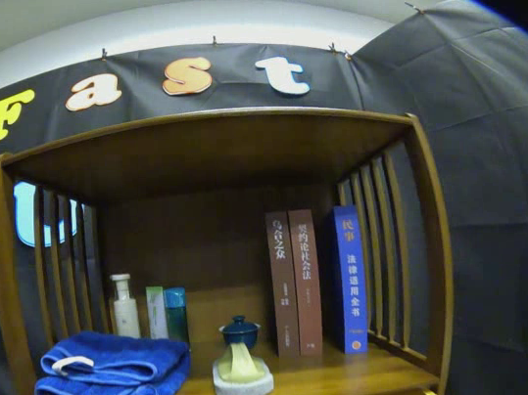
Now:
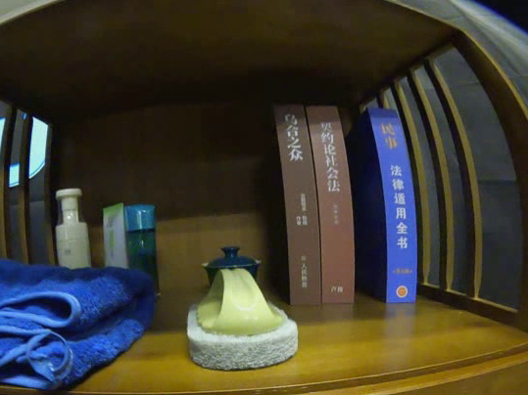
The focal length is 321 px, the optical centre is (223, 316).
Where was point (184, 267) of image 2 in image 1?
[206, 328]
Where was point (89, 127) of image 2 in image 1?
[125, 211]
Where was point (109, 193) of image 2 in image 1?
[146, 267]
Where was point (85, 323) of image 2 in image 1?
[159, 378]
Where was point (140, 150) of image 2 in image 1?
[168, 235]
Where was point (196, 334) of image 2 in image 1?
[218, 382]
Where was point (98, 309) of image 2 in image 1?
[165, 370]
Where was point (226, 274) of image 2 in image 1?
[233, 347]
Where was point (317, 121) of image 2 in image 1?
[296, 224]
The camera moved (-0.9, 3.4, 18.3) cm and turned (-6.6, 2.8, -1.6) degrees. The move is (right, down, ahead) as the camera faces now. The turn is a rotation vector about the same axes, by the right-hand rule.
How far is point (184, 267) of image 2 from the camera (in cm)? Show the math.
Same point in image 1: (206, 328)
Lens distortion: too large to triangulate
Estimated depth ≈ 49.9 cm
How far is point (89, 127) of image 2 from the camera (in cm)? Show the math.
Same point in image 1: (125, 211)
Lens distortion: too large to triangulate
Estimated depth ≈ 42.8 cm
